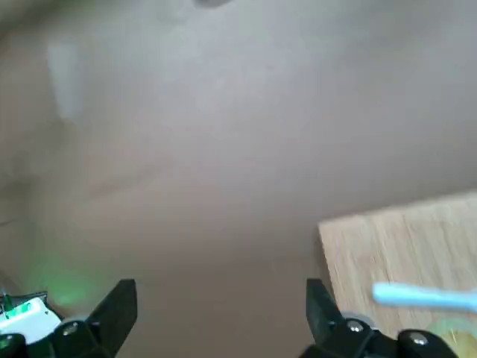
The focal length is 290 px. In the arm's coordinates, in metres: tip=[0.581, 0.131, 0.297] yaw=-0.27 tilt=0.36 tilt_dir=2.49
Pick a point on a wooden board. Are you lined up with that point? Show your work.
Wooden board: at (422, 242)
Where the gripper would land: (298, 218)
Error right in the picture ≈ 0.159 m
Error up in the picture ≈ -0.024 m
Picture right, in the arm's axes = (cos(yaw), sin(yaw)) = (cos(-0.27), sin(-0.27)) = (0.964, -0.267)
Picture up, in the arm's axes = (-sin(yaw), cos(yaw)) = (0.267, 0.964)
Move = error right · picture right + error up · picture up = 0.159 · (0.964, -0.267) + (-0.024) · (0.267, 0.964) = (0.147, -0.066) m
Target = tip + move = (0.581, 0.131) + (0.147, -0.066) = (0.728, 0.065) m
Distance to move = √(0.147² + (-0.066)²) = 0.161 m
Lined up (within 0.02 m)? 0.161 ≥ 0.02, so no
